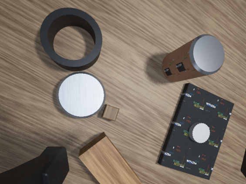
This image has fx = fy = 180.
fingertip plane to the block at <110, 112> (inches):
9.1
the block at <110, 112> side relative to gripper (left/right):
left
